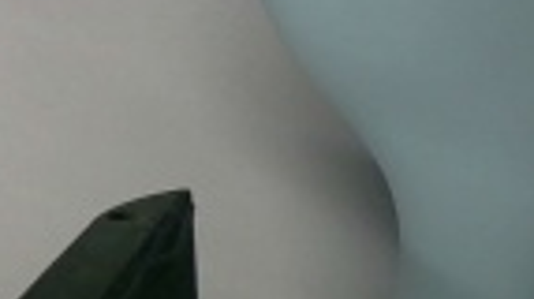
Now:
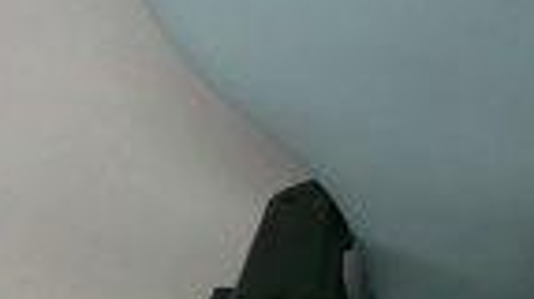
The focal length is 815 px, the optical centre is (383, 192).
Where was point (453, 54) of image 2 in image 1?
[501, 79]
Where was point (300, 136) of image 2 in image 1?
[369, 126]
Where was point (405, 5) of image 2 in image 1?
[470, 35]
